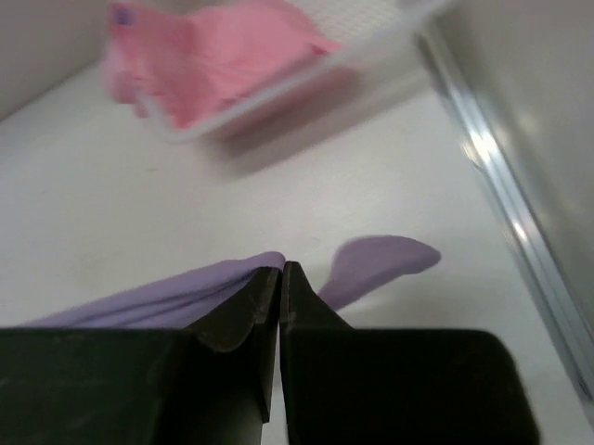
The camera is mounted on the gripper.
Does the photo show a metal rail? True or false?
True
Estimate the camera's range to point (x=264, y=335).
It's roughly 9.5 cm from the lens.
